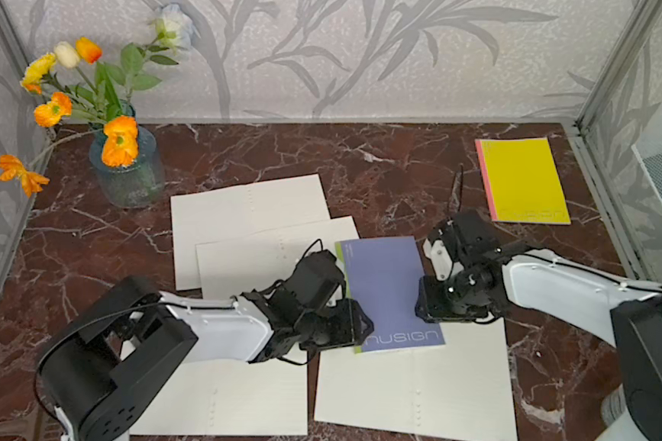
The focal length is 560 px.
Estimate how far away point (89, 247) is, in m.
1.035
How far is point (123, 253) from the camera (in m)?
1.029
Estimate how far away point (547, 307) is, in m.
0.620
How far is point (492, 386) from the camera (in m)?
0.865
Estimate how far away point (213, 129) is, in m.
1.222
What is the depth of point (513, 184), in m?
1.121
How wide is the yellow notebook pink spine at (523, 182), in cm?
16.3
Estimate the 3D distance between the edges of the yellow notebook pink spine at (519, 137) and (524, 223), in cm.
22.6
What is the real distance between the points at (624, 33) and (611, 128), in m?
0.210
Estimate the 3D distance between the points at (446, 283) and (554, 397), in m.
0.247
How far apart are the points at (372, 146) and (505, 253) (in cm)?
52.7
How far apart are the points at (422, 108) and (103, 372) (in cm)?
94.1
